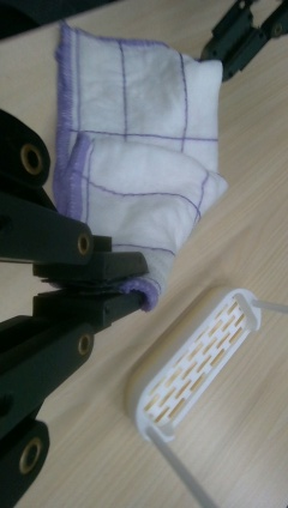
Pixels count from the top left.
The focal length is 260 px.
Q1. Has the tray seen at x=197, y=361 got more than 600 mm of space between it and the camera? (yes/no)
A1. no

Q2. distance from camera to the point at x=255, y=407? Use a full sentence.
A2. From the viewpoint of this photo, the point at x=255, y=407 is 313 mm away.

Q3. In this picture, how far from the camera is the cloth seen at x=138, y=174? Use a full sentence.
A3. In this image, the depth of the cloth seen at x=138, y=174 is roughly 176 mm.

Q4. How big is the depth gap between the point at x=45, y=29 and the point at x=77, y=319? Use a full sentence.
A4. The front-to-back separation from the point at x=77, y=319 back to the point at x=45, y=29 is 117 mm.

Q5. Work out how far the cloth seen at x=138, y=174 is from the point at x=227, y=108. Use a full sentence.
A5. The distance separating the cloth seen at x=138, y=174 and the point at x=227, y=108 is roughly 166 mm.

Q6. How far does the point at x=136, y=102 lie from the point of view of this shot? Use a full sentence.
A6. From the viewpoint of this photo, the point at x=136, y=102 is 196 mm away.

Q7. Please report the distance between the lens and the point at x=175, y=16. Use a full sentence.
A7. The range from the camera to the point at x=175, y=16 is 239 mm.

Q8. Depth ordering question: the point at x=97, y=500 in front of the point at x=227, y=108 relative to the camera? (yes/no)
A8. yes

